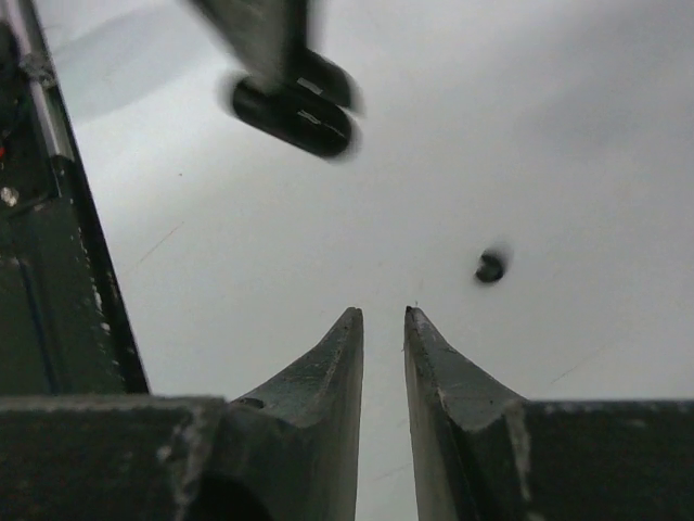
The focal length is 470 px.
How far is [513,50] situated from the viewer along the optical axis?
0.402 m

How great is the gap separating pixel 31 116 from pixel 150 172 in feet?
0.448

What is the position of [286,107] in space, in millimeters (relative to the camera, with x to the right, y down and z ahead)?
(-25, -66, 204)

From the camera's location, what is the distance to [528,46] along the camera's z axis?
0.400 m

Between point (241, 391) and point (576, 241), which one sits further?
point (241, 391)

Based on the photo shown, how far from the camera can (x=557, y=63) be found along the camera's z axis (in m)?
0.392

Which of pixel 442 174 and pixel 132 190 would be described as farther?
pixel 132 190

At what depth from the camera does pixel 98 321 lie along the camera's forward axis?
42.1 centimetres

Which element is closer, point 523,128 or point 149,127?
point 523,128

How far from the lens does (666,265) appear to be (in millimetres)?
344

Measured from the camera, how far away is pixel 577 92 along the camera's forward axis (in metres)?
0.384

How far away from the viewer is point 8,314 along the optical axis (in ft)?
1.430

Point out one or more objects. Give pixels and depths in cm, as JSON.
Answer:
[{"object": "bud", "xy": [491, 266], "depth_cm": 36.4}]

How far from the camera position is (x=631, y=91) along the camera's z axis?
0.375 m

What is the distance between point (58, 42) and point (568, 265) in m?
0.532

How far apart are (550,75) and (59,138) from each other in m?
0.459

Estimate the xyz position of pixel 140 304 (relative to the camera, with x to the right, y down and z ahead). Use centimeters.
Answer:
(-17.8, 3.8, 42.0)

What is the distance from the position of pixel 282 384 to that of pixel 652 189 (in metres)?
0.384
